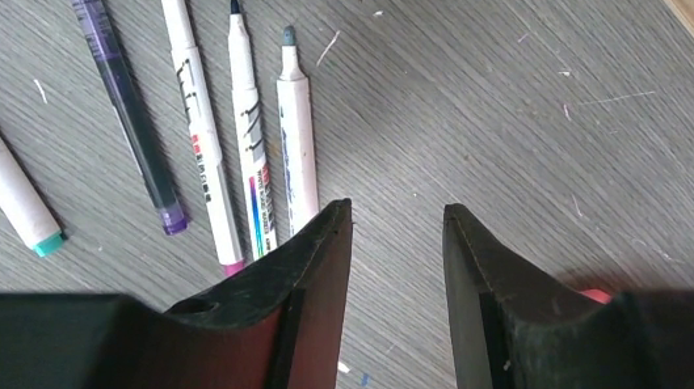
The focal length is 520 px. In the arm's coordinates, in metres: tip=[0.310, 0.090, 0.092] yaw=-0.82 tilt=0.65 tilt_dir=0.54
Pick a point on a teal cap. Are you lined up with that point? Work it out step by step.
Teal cap: pixel (50, 244)
Going straight down, the gripper lands at: (368, 149)
Offset right in the image ≈ -0.133 m
Offset up in the image ≈ -0.034 m
Image right, in the arm's axes = (cos(yaw), sin(yaw)) = (cos(-0.82), sin(-0.82)) = (0.682, -0.731)
Image up, in the arm's axes = (-sin(yaw), cos(yaw)) = (0.731, 0.682)
Move = offset right × image right + offset up × image up = -0.133 × (0.682, -0.731) + (-0.034) × (0.731, 0.682) = (-0.116, 0.074) m
Goal = tip + move = (0.310, 0.090) + (-0.116, 0.074) = (0.194, 0.164) m
Distance to move = √((-0.116)² + 0.074²) = 0.138 m
Lined up (within 0.02 m)? 0.138 ≥ 0.02, so no
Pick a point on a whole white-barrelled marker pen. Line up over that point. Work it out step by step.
Whole white-barrelled marker pen: pixel (184, 50)
Going straight down, the gripper lands at: (368, 149)
Offset right in the image ≈ -0.072 m
Offset up in the image ≈ 0.045 m
Image right, in the arm's axes = (cos(yaw), sin(yaw)) = (cos(-0.82), sin(-0.82)) = (0.682, -0.731)
Image up, in the arm's axes = (-sin(yaw), cos(yaw)) = (0.731, 0.682)
Move = offset right × image right + offset up × image up = -0.072 × (0.682, -0.731) + 0.045 × (0.731, 0.682) = (-0.016, 0.083) m
Goal = tip + move = (0.310, 0.090) + (-0.016, 0.083) = (0.294, 0.173) m
Distance to move = √((-0.016)² + 0.083²) = 0.085 m
Already lined up (within 0.02 m)? 0.085 ≥ 0.02, so no
